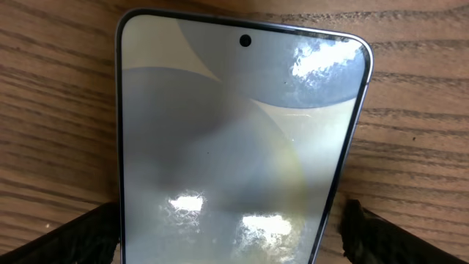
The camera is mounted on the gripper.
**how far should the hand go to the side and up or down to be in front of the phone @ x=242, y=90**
0.1 inches right and 2.0 inches up in the gripper's own frame.

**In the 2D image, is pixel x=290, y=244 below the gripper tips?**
Yes.

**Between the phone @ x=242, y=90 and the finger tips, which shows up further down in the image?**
The finger tips are further down in the image.

